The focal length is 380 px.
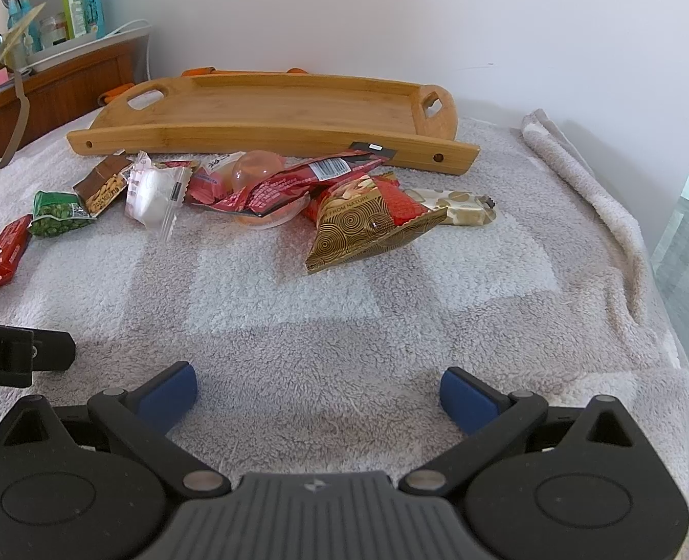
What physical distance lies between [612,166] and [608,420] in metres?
0.520

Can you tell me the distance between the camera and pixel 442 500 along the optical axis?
0.167 ft

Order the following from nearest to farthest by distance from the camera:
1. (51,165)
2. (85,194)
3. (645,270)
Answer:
(645,270) → (85,194) → (51,165)

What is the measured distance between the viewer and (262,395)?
14.3 cm

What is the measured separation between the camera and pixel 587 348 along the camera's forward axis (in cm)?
16.6

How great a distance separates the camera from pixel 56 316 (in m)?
0.163

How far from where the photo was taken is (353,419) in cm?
13.7

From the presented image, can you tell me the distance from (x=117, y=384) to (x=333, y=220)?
121 mm

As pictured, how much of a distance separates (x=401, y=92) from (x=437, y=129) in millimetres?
197

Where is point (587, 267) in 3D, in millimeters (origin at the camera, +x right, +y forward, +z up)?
(160, 214, 8)

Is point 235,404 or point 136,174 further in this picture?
point 136,174

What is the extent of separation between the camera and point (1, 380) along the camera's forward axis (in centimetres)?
8.7

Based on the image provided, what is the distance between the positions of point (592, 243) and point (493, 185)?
0.092m

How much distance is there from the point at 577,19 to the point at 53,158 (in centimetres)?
66.9

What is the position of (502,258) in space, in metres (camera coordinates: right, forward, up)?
(0.094, 0.213, 0.013)

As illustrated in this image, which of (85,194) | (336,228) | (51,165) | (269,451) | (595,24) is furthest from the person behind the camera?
(595,24)

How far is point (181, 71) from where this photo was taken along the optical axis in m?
0.683

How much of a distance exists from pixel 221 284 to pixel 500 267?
0.501ft

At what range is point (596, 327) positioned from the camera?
0.177 m

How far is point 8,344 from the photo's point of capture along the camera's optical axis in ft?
0.306

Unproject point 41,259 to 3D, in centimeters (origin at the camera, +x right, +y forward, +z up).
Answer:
(-20.0, 19.4, 1.4)

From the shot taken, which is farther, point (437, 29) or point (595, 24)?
point (437, 29)

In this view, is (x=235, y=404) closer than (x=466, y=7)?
Yes
